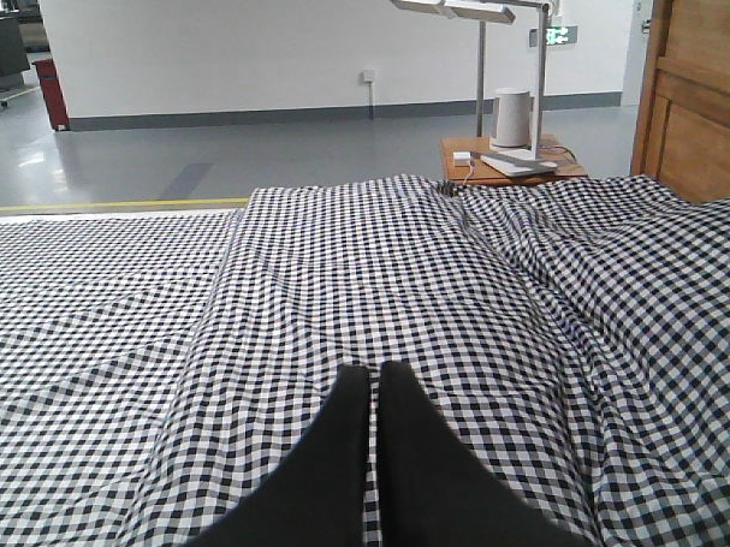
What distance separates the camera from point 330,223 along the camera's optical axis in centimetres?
124.4

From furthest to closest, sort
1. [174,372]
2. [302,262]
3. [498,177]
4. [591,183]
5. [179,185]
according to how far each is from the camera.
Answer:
[179,185] → [498,177] → [591,183] → [302,262] → [174,372]

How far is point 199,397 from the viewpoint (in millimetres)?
736

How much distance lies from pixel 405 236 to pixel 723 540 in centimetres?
69.9

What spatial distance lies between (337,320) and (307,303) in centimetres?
8.3

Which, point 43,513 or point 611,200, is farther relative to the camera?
point 611,200

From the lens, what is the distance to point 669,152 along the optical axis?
4.595 feet

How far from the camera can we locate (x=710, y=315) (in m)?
0.72

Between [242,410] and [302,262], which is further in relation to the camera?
[302,262]

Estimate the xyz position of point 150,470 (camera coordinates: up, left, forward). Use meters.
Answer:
(-0.216, 0.234, 0.666)

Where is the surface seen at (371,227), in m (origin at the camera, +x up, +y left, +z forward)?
(0.091, -0.012, 1.186)

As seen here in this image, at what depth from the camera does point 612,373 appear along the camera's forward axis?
795 millimetres

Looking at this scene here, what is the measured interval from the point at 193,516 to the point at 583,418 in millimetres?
459

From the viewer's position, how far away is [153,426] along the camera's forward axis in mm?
820

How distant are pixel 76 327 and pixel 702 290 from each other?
99.3cm

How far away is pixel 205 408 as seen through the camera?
714 millimetres

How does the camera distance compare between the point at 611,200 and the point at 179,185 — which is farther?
the point at 179,185

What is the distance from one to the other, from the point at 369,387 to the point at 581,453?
2.148 feet

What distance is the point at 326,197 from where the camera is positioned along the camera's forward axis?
1.39 metres

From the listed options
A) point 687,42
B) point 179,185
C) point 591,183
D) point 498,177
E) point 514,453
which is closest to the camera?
point 514,453

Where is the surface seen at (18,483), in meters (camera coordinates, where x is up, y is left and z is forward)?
(-0.256, 0.421, 0.742)

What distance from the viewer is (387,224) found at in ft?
3.92

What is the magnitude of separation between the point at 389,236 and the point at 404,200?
185 millimetres
